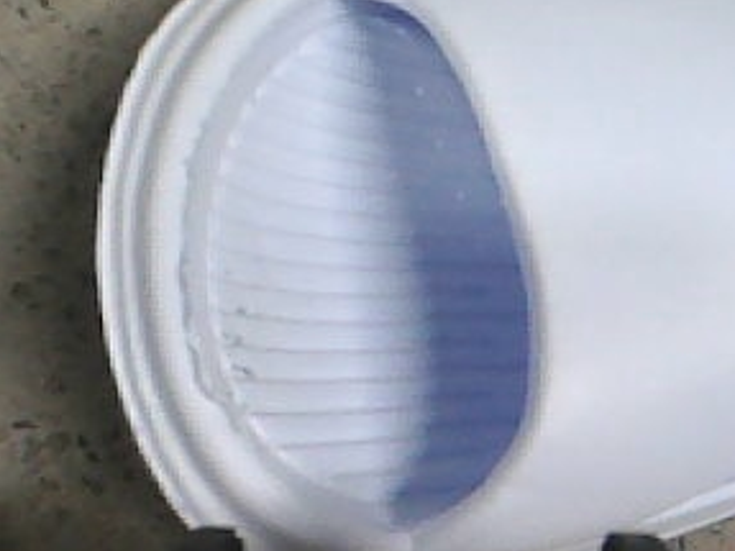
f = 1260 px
What's the depth of pixel (454, 124) in this frame? Answer: 0.17 metres
What's the distance to pixel (203, 262) from the camera position? Answer: 0.15 metres
So how far away from us is pixel (372, 406) in this picture? Answer: 0.16 metres
From where this photo was taken, how far away is pixel (257, 131)? Answer: 0.17 metres
how far pixel (372, 406) from pixel (203, 262) Answer: 0.03 metres
